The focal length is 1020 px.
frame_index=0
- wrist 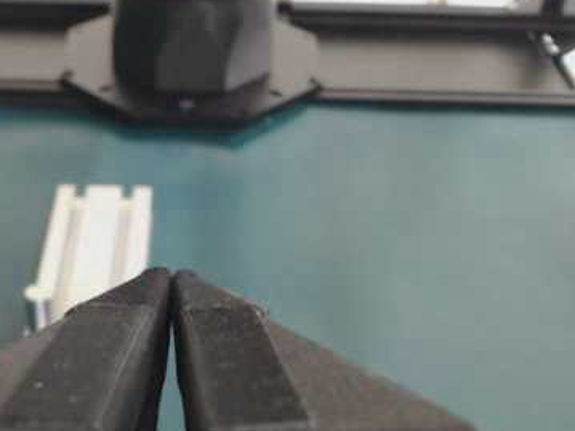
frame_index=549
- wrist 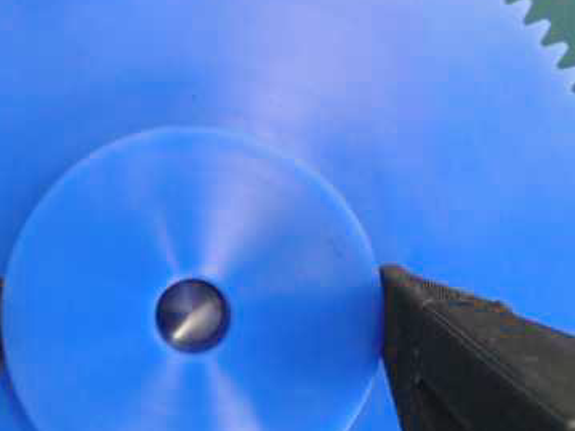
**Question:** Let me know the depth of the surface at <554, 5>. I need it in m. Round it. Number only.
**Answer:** 0.23

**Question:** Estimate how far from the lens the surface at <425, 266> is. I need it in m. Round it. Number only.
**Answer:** 0.21

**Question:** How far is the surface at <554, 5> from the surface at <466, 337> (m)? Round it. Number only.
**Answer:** 0.12

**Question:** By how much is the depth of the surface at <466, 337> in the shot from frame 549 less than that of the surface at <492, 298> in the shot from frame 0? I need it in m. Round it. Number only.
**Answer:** 0.52

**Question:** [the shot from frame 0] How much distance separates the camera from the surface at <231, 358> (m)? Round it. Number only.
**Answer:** 0.12

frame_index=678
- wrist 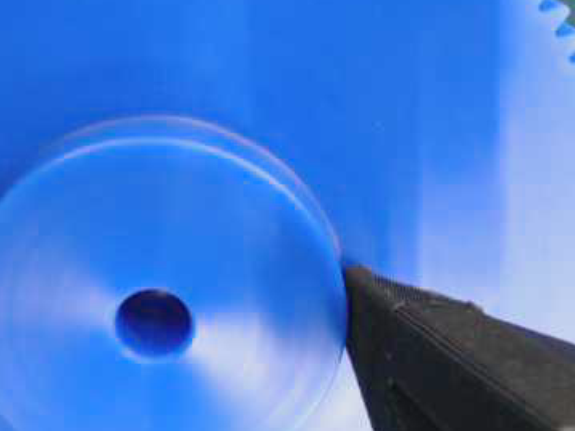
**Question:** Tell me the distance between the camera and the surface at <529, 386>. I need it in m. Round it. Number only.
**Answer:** 0.11

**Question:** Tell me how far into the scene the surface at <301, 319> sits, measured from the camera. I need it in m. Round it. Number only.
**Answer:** 0.17

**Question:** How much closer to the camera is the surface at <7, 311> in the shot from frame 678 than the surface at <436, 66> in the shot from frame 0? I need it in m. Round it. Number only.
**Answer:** 0.80

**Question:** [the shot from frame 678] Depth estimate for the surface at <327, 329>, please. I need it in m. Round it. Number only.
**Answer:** 0.17

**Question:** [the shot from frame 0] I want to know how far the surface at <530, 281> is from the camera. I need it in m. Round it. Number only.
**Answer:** 0.67

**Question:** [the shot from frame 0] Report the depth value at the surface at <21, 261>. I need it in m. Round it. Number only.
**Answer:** 0.65

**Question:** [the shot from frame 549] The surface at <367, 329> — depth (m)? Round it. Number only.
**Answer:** 0.19

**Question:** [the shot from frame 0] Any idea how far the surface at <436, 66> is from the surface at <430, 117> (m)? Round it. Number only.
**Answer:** 0.10

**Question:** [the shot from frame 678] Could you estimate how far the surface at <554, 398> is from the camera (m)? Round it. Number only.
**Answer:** 0.10

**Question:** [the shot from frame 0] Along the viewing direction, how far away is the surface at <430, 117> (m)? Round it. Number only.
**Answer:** 0.88

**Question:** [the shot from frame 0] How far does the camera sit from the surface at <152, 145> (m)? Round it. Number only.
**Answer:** 0.81

